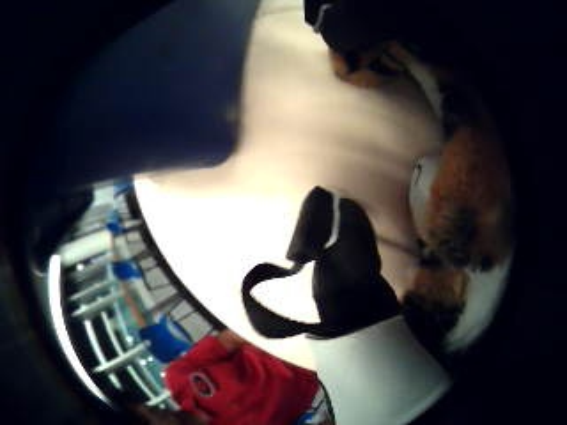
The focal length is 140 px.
How far away does the spot at pixel <318, 185> sit from the point where this was shot (metres)? Just the number. -> 0.074
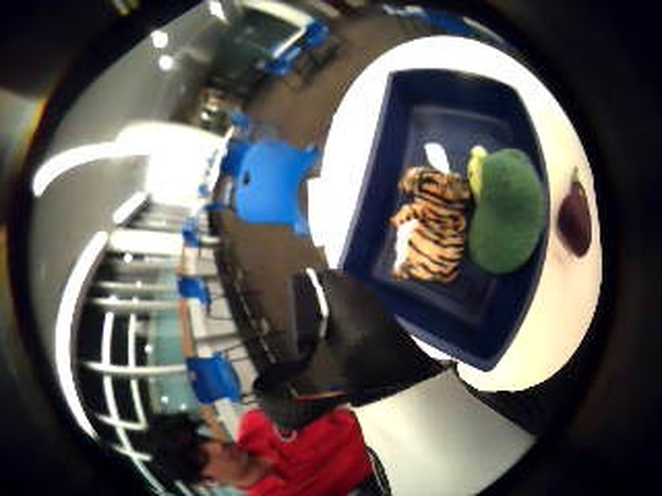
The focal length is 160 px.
How far away does the spot at pixel <437, 271> sit from the point where this was shot (metres)? Just the number. -> 0.164
